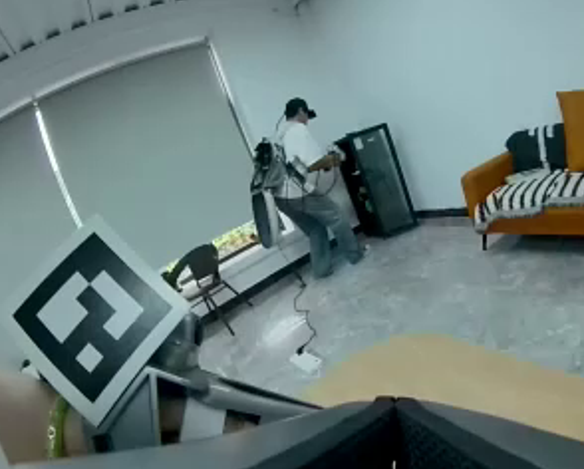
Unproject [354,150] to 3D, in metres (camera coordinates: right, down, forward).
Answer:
(0.541, -0.778, 2.662)

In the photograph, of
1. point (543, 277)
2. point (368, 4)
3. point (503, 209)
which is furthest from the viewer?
point (368, 4)

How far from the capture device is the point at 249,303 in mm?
2829

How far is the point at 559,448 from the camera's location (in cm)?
4.9

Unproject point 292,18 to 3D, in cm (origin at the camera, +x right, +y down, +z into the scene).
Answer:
(-13.1, -239.8, 307.8)

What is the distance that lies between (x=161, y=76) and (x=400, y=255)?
2.799 metres

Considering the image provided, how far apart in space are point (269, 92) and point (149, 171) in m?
1.378

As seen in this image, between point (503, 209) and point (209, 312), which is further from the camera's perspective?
point (209, 312)

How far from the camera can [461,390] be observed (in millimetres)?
402

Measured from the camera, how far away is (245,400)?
143 millimetres

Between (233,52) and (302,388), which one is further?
(233,52)

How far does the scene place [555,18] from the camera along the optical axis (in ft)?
3.557

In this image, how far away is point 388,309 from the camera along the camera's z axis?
1.619 meters

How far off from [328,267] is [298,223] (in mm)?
457

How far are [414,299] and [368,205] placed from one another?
4.717 ft

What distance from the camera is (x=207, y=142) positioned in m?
3.002

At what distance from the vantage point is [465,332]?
1102mm

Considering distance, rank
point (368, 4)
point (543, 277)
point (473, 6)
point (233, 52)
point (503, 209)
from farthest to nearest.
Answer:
point (233, 52)
point (368, 4)
point (473, 6)
point (503, 209)
point (543, 277)

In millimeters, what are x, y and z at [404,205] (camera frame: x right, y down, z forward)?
(1050, -288, 2709)

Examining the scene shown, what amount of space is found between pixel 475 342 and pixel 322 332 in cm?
93.7

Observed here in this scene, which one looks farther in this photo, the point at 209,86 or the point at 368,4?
the point at 209,86

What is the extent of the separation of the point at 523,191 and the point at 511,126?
700mm

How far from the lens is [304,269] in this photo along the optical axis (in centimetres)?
304.4
